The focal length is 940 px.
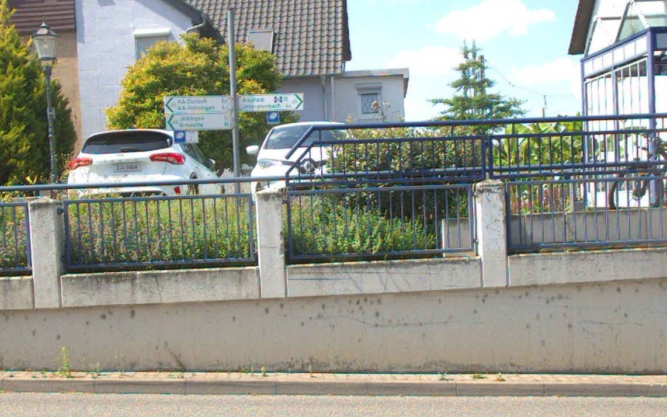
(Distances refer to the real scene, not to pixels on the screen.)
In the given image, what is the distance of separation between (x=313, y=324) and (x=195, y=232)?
67.5 inches

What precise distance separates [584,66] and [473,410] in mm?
8821

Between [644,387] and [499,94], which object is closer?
[644,387]

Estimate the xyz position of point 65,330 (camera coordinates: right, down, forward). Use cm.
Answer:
(-306, 133, 1070)

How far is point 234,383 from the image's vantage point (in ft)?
33.7

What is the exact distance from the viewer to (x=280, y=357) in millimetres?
10809

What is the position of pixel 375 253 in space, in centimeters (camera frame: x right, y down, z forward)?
(49, 50, 1092)

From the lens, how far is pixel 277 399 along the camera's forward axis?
993 centimetres

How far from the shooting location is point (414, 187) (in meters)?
11.0

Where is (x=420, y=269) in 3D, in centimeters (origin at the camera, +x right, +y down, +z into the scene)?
(100, 67, 1083)

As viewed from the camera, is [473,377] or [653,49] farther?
[653,49]

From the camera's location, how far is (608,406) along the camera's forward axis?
9.81 metres

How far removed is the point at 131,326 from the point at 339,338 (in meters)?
2.38

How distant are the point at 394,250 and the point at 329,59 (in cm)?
2047

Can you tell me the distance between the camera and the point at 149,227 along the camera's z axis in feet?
37.7

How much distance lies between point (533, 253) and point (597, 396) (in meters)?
1.68

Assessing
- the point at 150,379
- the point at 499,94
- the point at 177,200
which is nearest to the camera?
the point at 150,379

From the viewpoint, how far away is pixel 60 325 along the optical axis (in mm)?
10728

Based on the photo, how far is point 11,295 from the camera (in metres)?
10.6

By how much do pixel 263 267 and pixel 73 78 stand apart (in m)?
22.4

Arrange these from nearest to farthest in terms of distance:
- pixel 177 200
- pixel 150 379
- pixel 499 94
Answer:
1. pixel 150 379
2. pixel 177 200
3. pixel 499 94

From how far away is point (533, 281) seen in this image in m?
10.9
